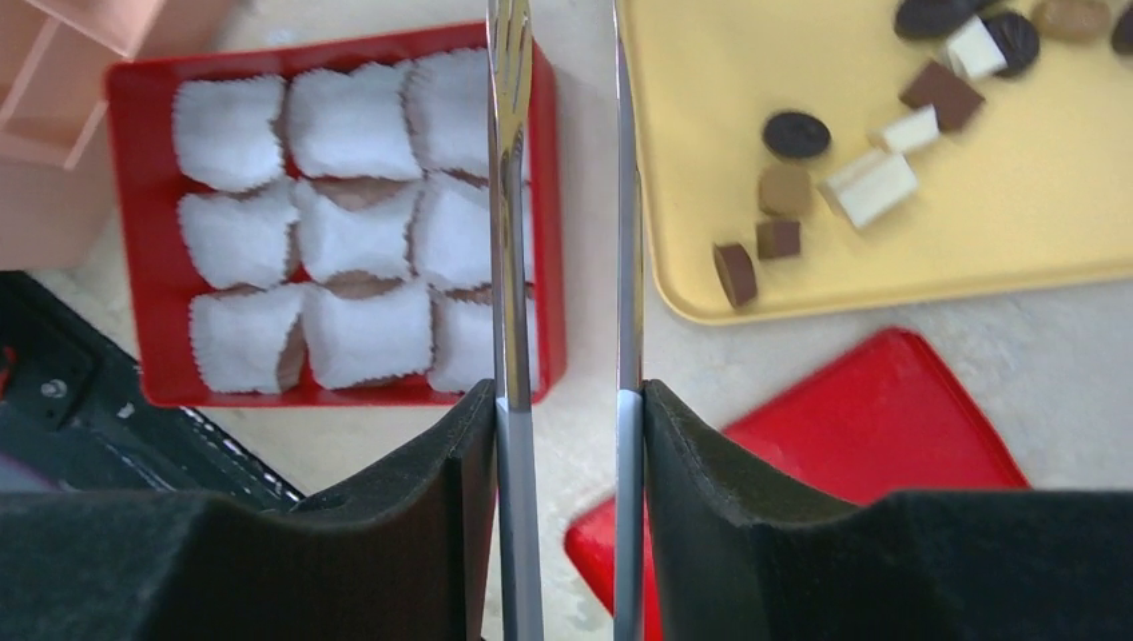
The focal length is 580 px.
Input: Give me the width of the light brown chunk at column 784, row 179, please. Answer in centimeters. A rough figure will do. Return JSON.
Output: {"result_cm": 3}
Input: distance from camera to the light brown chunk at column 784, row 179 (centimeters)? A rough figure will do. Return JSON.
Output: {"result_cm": 31}
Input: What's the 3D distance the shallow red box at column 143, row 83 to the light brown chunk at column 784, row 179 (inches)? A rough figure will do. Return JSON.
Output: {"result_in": 15}
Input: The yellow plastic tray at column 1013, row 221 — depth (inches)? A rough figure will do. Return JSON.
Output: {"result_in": 12}
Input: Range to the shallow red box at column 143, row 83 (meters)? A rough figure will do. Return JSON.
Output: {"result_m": 0.34}
